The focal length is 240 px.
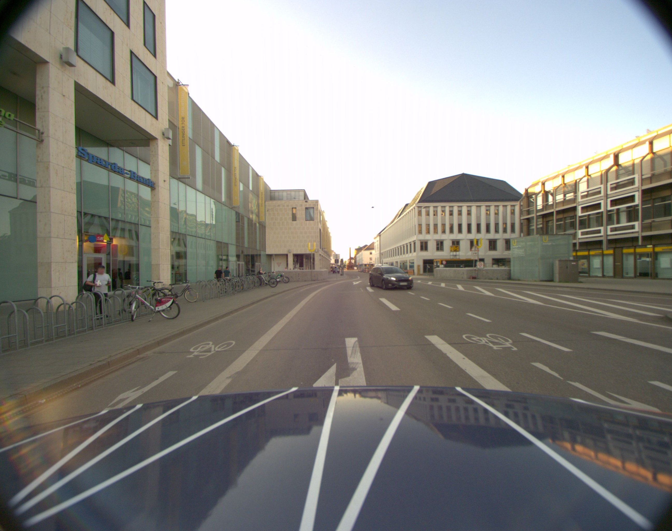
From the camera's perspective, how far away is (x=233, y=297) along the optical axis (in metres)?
13.3

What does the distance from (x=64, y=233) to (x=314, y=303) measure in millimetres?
9925

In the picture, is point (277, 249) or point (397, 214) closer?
point (277, 249)

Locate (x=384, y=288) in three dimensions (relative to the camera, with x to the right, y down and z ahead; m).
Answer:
(2.89, 1.26, 14.29)

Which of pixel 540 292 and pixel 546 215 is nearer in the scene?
pixel 540 292

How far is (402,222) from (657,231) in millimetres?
36427

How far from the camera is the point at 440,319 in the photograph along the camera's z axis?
687 centimetres

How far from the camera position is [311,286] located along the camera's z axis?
20261mm

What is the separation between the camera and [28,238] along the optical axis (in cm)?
1047

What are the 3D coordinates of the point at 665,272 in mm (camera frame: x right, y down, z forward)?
(28162, 335, 20270)

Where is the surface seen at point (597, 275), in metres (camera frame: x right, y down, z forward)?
(27.82, 0.83, 25.27)

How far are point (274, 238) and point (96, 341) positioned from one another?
39.2 metres

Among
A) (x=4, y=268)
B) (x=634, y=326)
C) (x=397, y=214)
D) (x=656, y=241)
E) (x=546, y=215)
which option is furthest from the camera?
(x=397, y=214)

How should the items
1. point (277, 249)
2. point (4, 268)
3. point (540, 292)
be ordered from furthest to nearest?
point (277, 249), point (540, 292), point (4, 268)

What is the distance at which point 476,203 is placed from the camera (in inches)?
1695

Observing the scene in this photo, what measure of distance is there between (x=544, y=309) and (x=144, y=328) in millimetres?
12302

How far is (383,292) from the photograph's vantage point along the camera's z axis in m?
13.7

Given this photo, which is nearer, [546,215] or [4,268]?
[4,268]

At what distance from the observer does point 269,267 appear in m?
46.9

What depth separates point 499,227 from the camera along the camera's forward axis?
43455mm

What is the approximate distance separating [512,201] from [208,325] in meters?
53.4

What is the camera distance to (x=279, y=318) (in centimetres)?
782

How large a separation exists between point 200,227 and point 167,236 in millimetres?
9703
